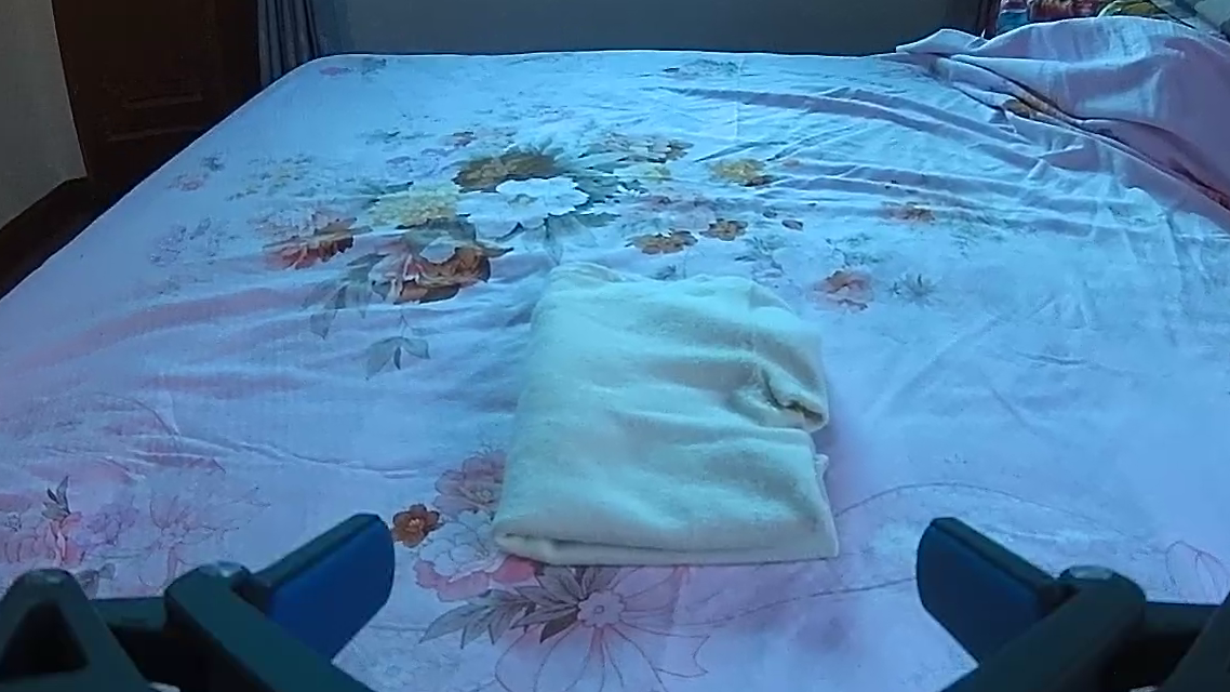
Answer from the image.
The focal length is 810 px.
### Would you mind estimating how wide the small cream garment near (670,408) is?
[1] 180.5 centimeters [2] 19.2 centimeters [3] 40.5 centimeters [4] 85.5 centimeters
[2]

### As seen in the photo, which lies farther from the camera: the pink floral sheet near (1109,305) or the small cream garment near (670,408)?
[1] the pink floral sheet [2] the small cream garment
[1]

